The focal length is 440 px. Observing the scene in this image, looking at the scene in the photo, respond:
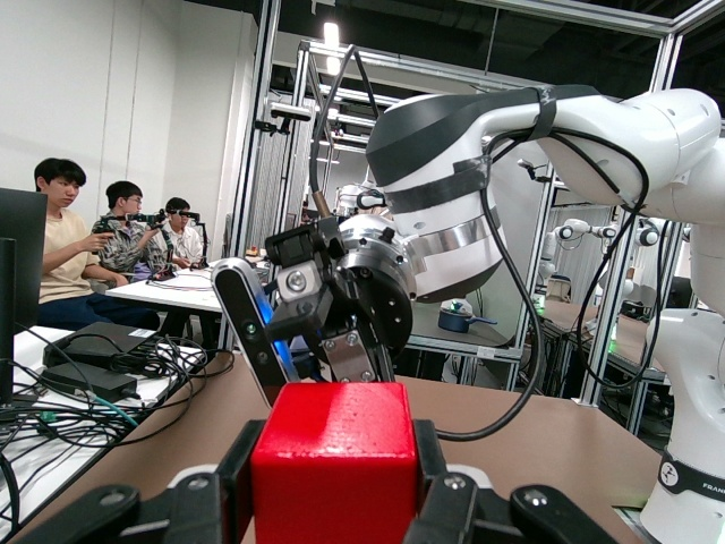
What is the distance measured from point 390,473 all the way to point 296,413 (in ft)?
0.129

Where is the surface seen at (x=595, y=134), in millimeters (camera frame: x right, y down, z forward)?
(218, -136, 414)

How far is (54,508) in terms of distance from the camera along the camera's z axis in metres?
0.614

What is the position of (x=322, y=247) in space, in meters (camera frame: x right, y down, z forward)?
(-0.030, -0.020, 0.300)

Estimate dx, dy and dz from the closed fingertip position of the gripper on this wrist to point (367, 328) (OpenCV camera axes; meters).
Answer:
(0.011, -0.025, 0.161)

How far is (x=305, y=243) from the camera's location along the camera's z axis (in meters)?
0.296

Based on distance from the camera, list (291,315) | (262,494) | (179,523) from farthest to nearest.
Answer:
1. (291,315)
2. (262,494)
3. (179,523)

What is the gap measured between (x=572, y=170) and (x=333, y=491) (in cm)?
43.3

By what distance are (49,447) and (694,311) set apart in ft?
3.696

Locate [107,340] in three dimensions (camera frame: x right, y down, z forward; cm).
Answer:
(-67.1, 16.5, 112.9)

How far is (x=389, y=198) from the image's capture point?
0.404 metres

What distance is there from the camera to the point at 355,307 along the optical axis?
313 mm

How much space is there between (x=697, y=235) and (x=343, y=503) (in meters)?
0.640

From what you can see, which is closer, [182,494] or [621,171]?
[182,494]

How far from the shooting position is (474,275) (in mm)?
388

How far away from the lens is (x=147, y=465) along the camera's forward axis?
0.741 m

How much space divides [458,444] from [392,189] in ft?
2.574

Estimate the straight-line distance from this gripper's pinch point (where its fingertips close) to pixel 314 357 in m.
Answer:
0.143

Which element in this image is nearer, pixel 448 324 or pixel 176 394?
pixel 176 394

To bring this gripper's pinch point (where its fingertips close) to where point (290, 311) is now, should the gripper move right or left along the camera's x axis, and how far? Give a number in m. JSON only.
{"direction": "left", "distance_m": 0.037}

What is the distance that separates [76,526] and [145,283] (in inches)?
100.71

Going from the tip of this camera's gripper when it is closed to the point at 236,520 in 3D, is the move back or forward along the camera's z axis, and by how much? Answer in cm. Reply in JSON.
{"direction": "back", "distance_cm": 4.2}

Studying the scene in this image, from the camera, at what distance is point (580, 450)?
106.5 cm

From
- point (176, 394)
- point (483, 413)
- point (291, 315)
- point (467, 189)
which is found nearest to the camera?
point (291, 315)

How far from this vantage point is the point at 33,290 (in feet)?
3.413

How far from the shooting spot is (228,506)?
11.7cm

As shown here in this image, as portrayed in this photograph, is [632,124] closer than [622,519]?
Yes
